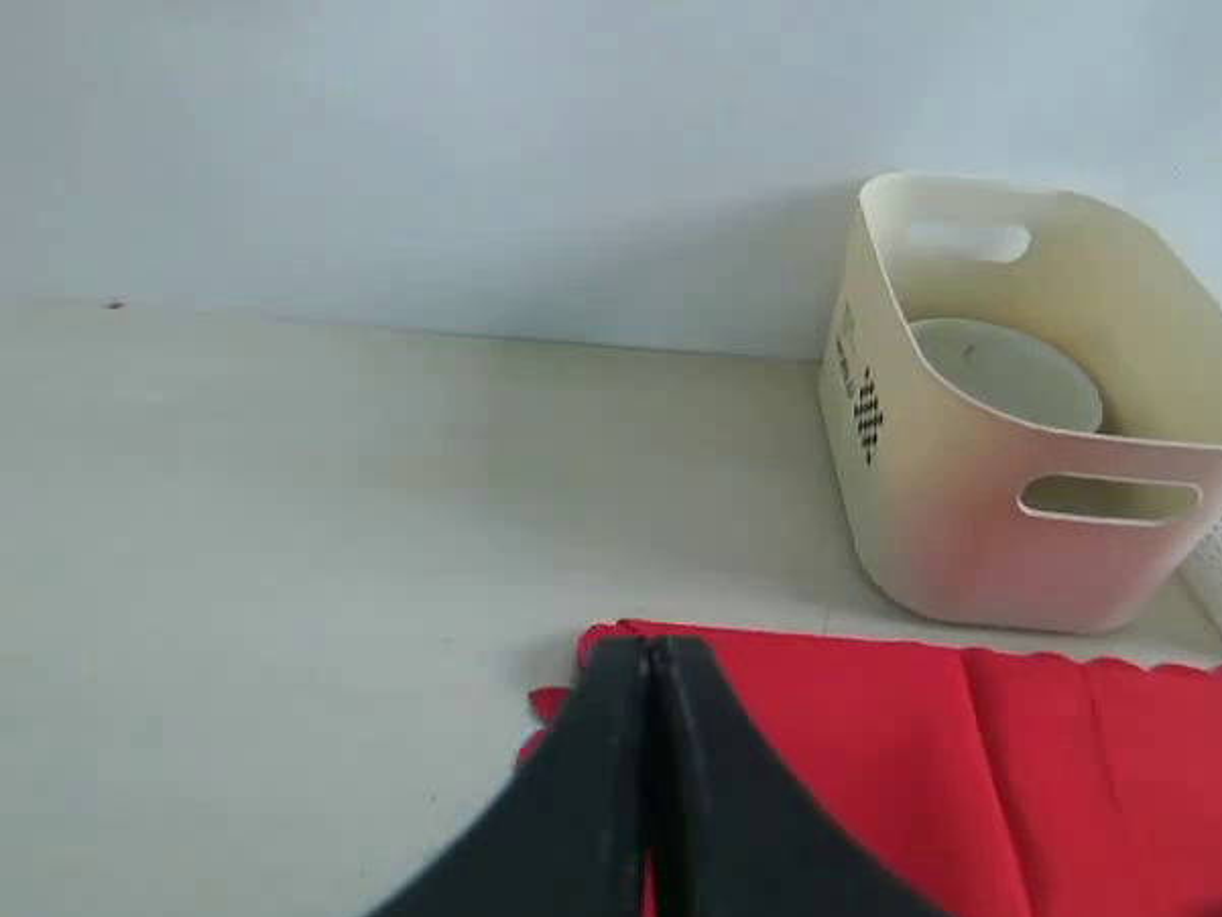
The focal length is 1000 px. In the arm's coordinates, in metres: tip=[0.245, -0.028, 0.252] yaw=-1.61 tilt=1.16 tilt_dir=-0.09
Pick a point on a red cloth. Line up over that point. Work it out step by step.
Red cloth: at (1101, 812)
Spot straight below the gripper: below the picture
Offset right in the picture ≈ 0.230 m
Offset up in the picture ≈ 0.138 m
Picture right, in the arm's axes = (cos(yaw), sin(yaw)) = (cos(-1.61), sin(-1.61)) = (-0.039, -0.999)
Picture up, in the arm's axes = (-sin(yaw), cos(yaw)) = (0.999, -0.039)
Move = offset right * picture right + offset up * picture up = 0.230 * (-0.039, -0.999) + 0.138 * (0.999, -0.039) = (0.129, -0.235) m
New position = tip + move = (0.245, -0.028) + (0.129, -0.235) = (0.374, -0.263) m
Length of the move = sqrt(0.129^2 + (-0.235)^2) = 0.268 m
Lined up before moving (within 0.02 m)? 0.268 >= 0.02, so no
